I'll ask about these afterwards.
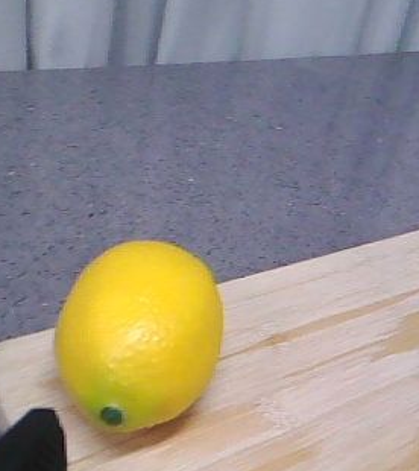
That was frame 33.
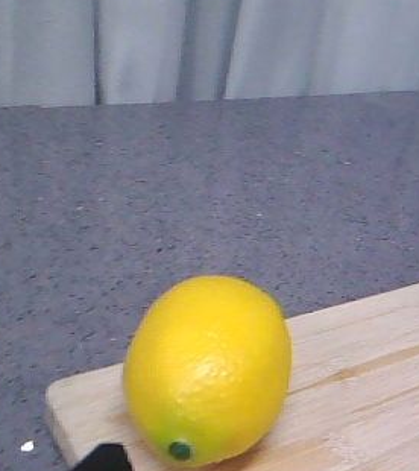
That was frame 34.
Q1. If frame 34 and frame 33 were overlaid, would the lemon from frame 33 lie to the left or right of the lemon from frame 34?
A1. Left.

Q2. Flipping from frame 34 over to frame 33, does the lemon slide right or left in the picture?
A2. Left.

